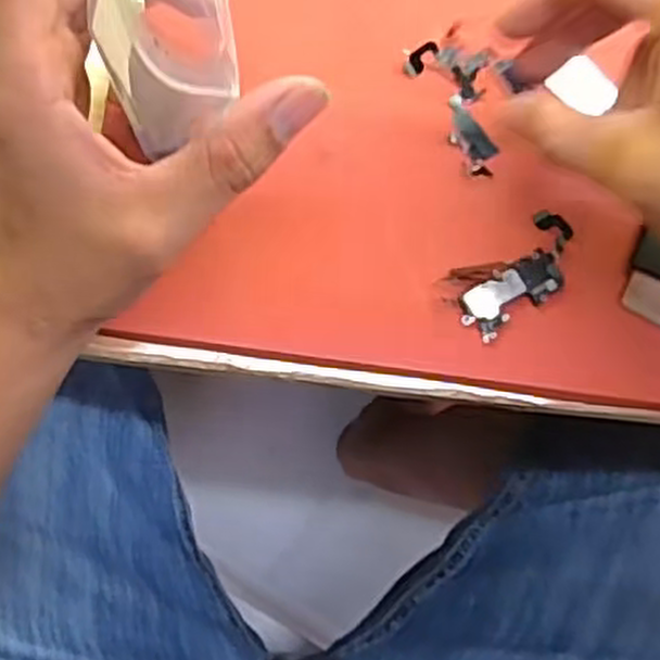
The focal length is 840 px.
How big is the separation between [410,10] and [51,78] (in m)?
0.175

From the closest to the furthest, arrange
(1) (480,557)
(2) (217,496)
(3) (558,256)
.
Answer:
(3) (558,256) < (1) (480,557) < (2) (217,496)

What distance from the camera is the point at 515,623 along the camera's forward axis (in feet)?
1.603

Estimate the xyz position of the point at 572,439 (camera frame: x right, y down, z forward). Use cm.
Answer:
(13.5, 5.8, 54.2)

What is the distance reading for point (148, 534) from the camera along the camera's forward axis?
1.489 ft

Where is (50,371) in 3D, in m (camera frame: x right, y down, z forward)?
(-0.092, 0.014, 0.269)

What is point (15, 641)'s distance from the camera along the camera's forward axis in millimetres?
392

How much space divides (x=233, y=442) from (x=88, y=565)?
0.586m

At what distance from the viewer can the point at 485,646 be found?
0.487 metres

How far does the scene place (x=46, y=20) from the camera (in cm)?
20.7

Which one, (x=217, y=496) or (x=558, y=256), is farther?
(x=217, y=496)

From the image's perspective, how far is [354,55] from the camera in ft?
1.075

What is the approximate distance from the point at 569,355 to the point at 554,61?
0.346 feet

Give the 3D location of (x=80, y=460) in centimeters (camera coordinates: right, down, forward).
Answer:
(-12.7, 6.5, 42.2)

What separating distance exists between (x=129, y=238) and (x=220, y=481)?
80.9 centimetres

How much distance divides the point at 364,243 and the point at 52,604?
0.235 m

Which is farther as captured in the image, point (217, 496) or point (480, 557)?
point (217, 496)

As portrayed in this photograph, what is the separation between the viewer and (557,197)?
33.4 centimetres

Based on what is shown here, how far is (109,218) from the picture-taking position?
224mm

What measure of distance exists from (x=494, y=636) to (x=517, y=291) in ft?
0.775

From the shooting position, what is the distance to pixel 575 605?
1.580ft

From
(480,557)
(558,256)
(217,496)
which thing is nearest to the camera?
(558,256)
